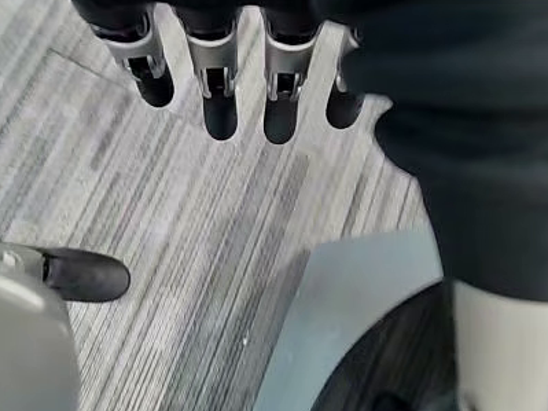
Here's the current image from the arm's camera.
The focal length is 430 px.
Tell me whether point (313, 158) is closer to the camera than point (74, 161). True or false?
false

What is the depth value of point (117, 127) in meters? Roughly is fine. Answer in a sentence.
The distance between the camera and point (117, 127) comes out to 0.58 metres.

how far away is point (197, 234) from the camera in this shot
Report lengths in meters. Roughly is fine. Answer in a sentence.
Looking through the camera, point (197, 234) is about 0.60 metres away.

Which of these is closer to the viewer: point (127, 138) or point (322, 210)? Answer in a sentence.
Between point (127, 138) and point (322, 210), the lens is nearest to point (127, 138).

